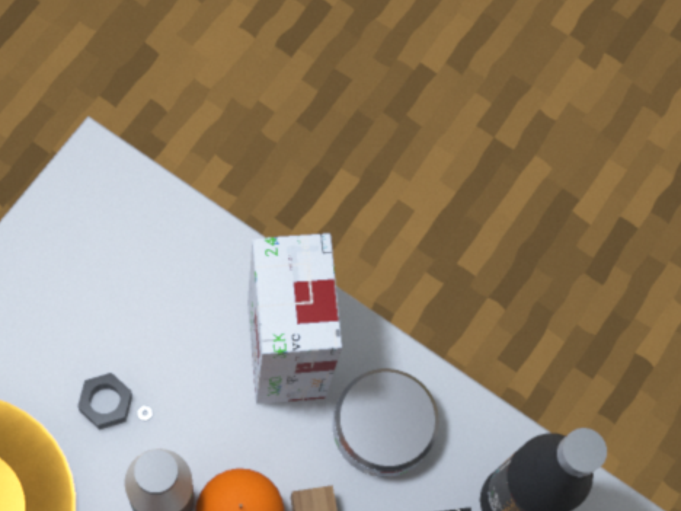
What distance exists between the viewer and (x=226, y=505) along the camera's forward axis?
1.074m

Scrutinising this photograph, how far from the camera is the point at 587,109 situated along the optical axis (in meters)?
2.068

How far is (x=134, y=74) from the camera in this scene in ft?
6.642

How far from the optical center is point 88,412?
1130mm

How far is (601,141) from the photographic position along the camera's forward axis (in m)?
2.054

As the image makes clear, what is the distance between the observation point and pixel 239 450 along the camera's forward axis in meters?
1.151

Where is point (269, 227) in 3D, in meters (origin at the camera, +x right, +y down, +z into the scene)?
(-0.098, -0.038, 1.969)

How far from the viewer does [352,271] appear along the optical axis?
1.960m

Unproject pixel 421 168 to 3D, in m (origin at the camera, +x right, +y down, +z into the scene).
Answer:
(0.115, -0.125, 2.017)

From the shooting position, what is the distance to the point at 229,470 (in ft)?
3.607

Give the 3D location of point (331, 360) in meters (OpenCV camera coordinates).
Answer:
(-0.007, 0.078, 1.044)

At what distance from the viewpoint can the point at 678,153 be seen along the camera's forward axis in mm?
2059
